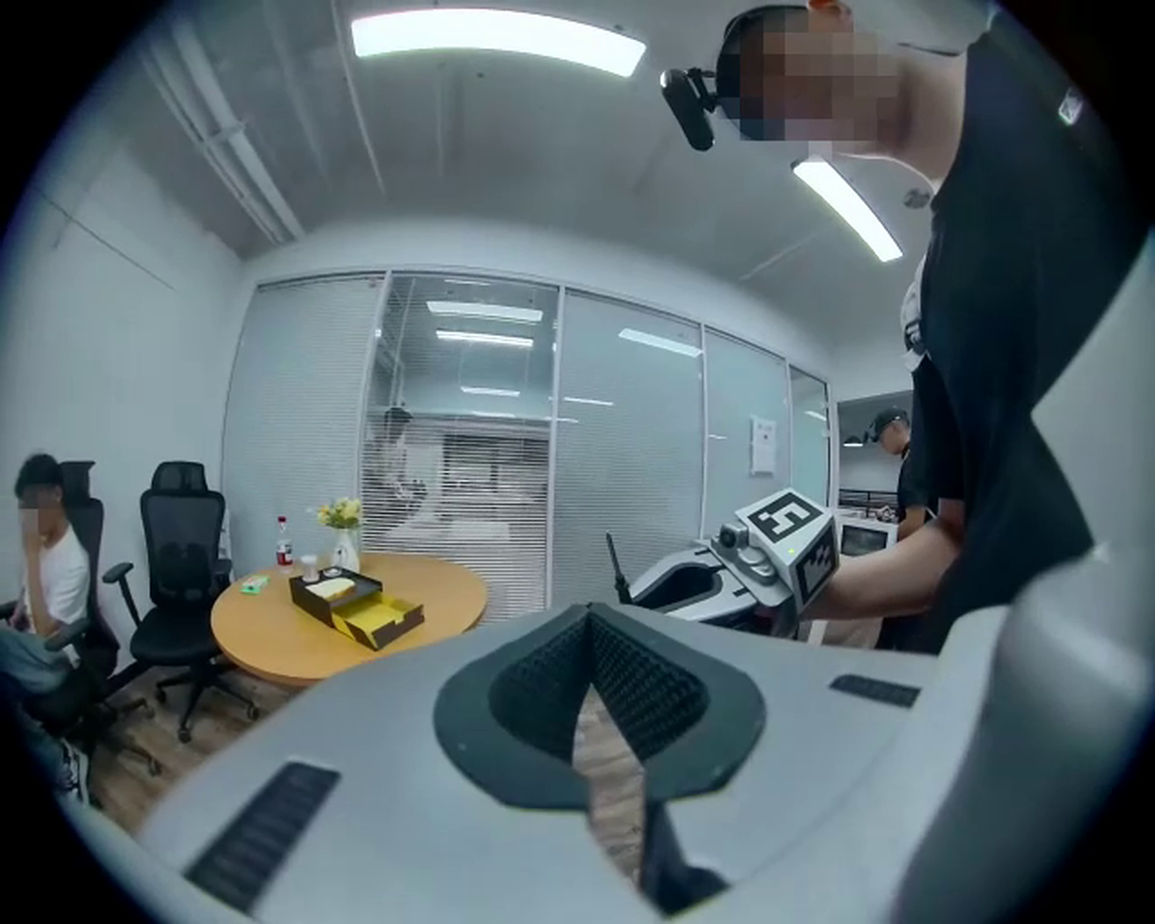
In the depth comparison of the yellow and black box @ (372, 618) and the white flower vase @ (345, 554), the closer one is the yellow and black box.
